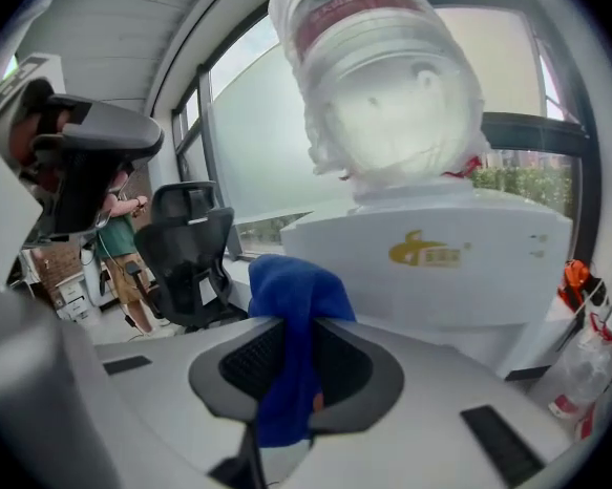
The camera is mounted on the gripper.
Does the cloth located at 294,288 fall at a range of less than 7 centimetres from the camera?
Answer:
No.
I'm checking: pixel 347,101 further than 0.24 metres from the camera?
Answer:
No.
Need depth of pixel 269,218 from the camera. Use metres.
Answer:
1.226 metres, roughly.
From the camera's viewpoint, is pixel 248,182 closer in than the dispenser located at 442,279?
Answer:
No.
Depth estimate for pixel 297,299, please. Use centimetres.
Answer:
Around 10.2 centimetres.
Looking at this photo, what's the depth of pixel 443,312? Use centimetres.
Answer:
I'd say 10.6 centimetres.
